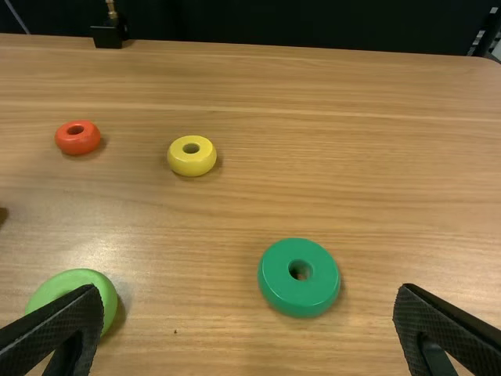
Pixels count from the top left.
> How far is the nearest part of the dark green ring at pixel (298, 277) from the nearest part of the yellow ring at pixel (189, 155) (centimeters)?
about 11.0 cm
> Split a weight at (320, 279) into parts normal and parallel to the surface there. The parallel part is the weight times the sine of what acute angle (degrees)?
about 1°
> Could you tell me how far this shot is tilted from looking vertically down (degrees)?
about 45°
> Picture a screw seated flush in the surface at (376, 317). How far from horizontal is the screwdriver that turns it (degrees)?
about 90°
